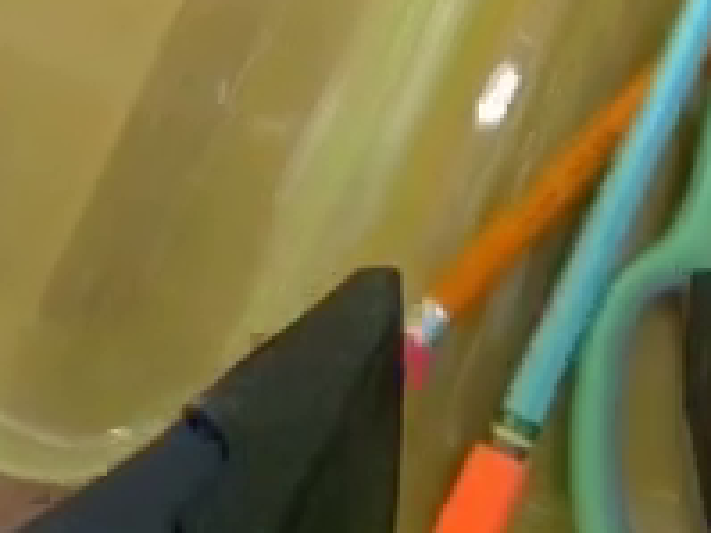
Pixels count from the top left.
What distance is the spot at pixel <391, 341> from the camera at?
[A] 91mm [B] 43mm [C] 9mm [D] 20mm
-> A
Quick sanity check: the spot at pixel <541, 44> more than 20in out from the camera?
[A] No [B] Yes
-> A
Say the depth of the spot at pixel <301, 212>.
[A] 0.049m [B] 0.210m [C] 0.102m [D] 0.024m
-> B
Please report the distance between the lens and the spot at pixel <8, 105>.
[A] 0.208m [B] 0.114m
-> A
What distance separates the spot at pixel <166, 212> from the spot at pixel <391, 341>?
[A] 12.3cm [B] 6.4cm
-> A
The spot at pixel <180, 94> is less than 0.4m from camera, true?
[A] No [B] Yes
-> B
